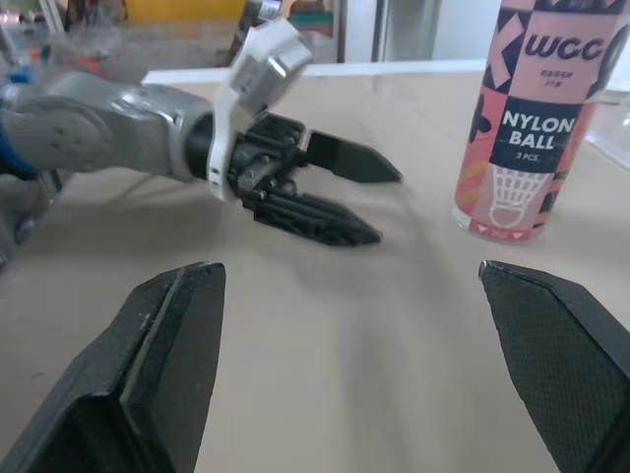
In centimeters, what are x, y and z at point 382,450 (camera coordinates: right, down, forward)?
(2.6, 8.3, 14.9)

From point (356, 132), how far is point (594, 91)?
248 mm

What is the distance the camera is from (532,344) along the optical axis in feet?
0.259

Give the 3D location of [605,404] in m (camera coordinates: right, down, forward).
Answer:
(0.045, 0.026, 0.059)

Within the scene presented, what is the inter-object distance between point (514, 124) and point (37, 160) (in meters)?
0.306

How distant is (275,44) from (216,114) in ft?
0.178

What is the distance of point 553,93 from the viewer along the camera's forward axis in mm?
212

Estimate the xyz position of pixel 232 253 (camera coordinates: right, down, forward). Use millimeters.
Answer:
(-54, 11, 252)

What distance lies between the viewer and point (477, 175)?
258 millimetres

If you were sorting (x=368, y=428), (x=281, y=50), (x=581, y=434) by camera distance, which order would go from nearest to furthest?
(x=581, y=434), (x=368, y=428), (x=281, y=50)

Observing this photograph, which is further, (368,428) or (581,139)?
(581,139)

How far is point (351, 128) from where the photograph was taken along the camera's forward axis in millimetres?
440

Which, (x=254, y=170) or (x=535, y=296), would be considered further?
(x=254, y=170)

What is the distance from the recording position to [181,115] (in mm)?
256

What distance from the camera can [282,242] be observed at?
0.262 m

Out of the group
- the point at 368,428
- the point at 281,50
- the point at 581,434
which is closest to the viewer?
the point at 581,434

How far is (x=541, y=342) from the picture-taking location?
75 mm

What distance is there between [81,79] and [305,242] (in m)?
0.183

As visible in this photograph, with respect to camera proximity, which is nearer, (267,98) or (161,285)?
(161,285)

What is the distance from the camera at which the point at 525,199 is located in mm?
250

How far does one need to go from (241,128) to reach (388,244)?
0.399 feet

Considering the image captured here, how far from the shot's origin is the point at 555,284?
0.251 feet

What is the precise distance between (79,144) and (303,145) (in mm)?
183
